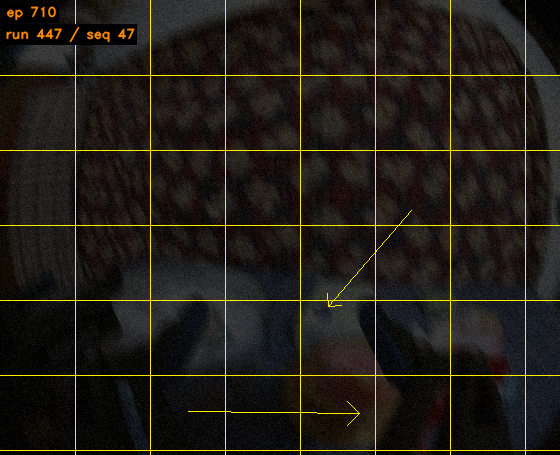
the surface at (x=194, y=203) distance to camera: 482 millimetres
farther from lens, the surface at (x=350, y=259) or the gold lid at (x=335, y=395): The surface at (x=350, y=259)
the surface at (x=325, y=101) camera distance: 362 millimetres
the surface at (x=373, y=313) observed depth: 92 millimetres
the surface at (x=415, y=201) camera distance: 385 millimetres
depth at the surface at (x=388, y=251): 429 millimetres
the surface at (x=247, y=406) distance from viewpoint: 159 millimetres
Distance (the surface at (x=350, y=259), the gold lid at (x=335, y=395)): 352 millimetres
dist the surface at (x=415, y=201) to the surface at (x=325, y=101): 278 millimetres
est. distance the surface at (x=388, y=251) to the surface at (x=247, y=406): 401 millimetres
